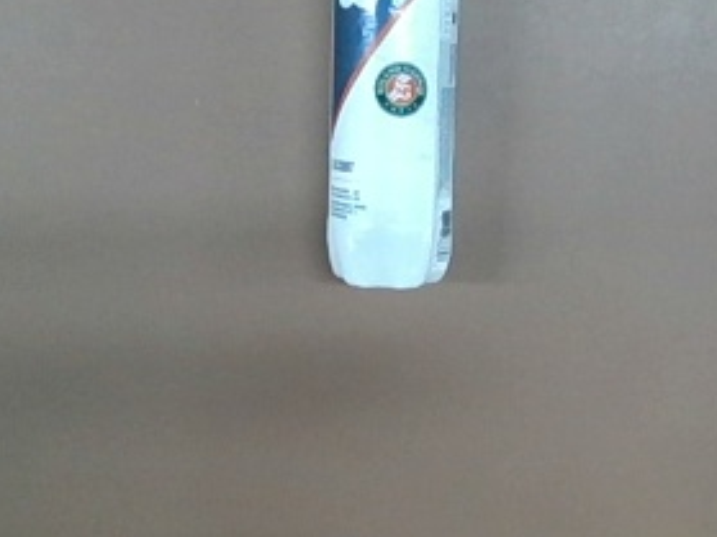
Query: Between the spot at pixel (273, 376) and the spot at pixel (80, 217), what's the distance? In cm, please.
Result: That's roughly 16.3 centimetres.
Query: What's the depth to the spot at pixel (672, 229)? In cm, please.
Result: Roughly 61.3 centimetres.
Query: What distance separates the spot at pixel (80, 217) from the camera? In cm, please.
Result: Close to 67.5 centimetres.
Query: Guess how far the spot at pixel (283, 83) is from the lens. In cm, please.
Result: I'd say 63.7 centimetres.
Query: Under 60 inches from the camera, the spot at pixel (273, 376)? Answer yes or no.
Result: yes
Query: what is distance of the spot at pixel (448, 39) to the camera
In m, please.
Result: Estimated at 0.559 metres.
